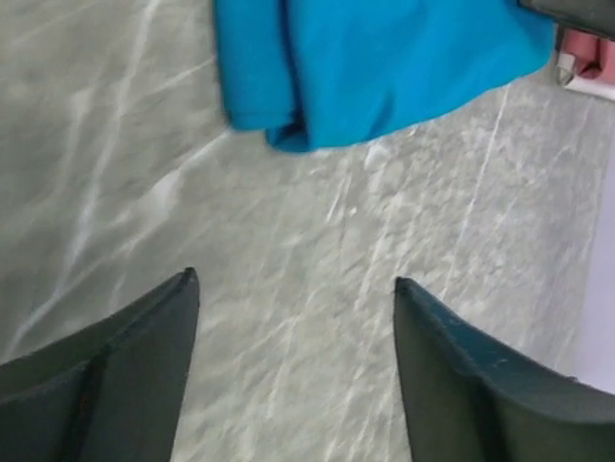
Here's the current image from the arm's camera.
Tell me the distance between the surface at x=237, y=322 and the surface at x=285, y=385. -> 5.4 centimetres.
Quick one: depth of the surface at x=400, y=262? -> 34.2 centimetres.
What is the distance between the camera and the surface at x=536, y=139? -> 49.6 centimetres.
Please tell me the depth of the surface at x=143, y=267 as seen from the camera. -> 20.0 centimetres.
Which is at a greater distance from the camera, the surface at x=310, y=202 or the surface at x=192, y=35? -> The surface at x=310, y=202.
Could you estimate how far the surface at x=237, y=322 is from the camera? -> 24.1 centimetres.
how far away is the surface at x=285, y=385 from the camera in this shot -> 27.5 centimetres.
